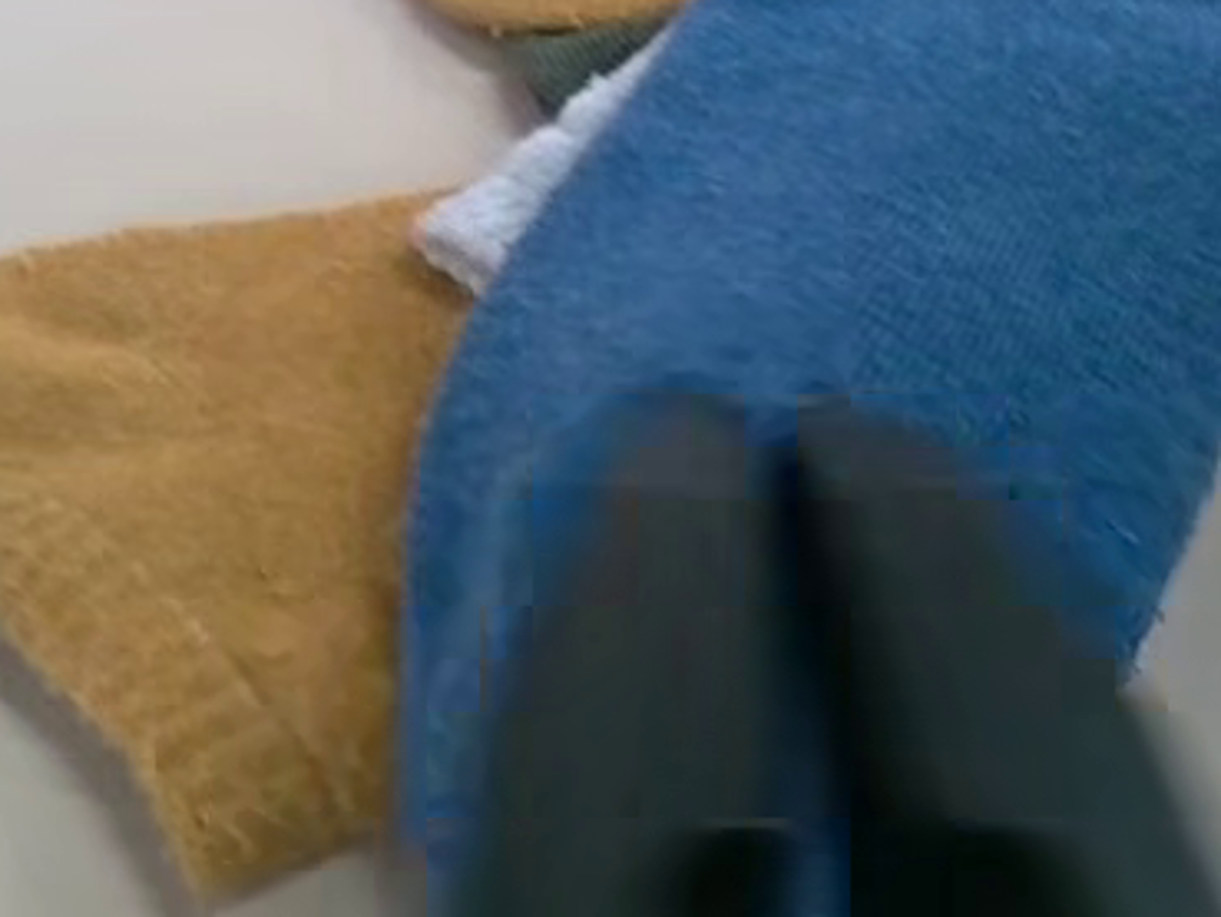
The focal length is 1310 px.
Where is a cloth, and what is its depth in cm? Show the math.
Position in the image: (1070, 94)
Edges: (557, 196), (1188, 525)
Size in pixels = √((1188 − 557)² + (525 − 196)²) = 712 px
Physical size ≈ 7.3 cm
Depth = focal length × physical size ÷ size in pixels = 1310 × 7.3 ÷ 712 = 13.4 cm
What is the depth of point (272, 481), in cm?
14.1
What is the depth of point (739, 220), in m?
0.135
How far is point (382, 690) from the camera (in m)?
0.122
